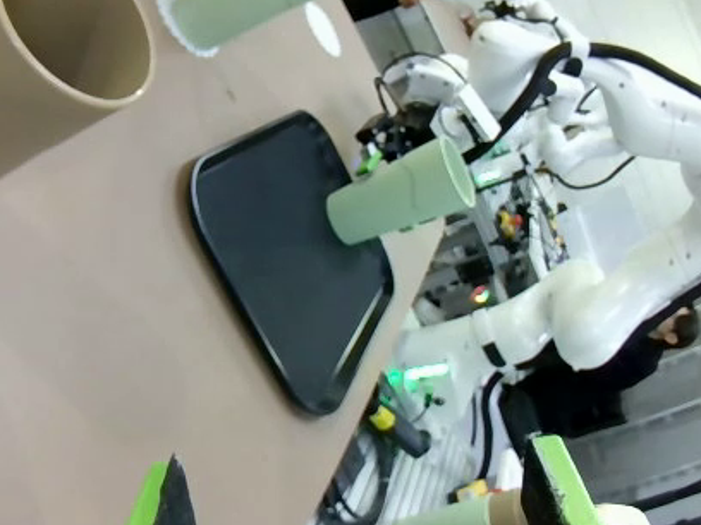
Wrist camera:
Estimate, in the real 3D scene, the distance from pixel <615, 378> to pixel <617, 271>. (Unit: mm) Looks like 2237 mm.
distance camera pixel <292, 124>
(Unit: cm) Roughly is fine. Approximately 73 cm.
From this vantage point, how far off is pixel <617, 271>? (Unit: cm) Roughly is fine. About 94 cm.
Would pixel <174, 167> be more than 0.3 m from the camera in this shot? Yes
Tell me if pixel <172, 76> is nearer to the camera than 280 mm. No
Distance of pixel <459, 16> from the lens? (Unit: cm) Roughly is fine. Maybe 277 cm.
